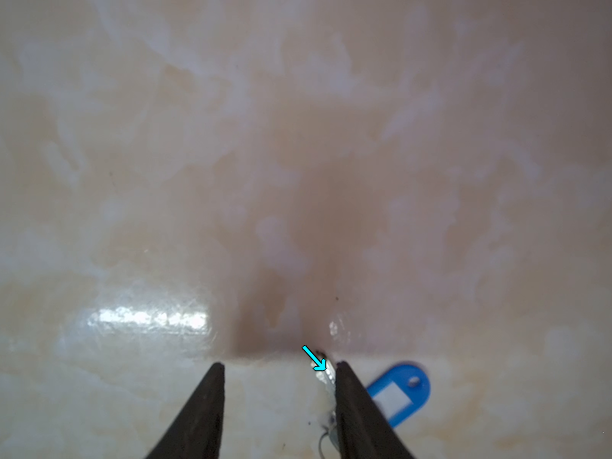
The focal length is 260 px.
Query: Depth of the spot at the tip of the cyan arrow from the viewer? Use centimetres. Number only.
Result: 11.0
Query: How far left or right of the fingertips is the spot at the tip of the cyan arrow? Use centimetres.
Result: 2.0 right
